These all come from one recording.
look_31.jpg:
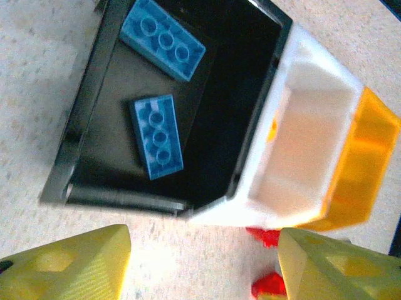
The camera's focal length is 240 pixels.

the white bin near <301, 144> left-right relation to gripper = right
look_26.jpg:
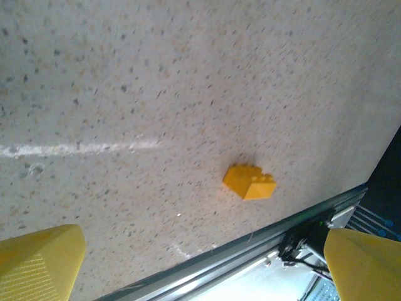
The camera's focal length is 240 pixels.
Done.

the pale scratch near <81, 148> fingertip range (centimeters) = 9.8
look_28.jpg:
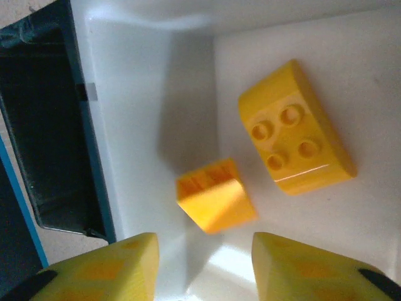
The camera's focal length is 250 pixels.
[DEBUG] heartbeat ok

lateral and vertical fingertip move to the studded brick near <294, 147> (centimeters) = right by 3.9 and up by 2.7
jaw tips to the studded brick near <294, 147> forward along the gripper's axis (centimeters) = 2.9
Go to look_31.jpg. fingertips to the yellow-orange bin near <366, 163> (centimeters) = 32.7
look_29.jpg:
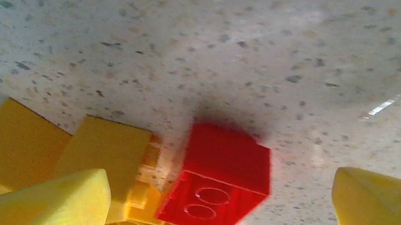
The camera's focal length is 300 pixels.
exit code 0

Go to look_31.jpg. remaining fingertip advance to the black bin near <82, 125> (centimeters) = 4.6
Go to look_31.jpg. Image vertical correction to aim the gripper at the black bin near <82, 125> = up
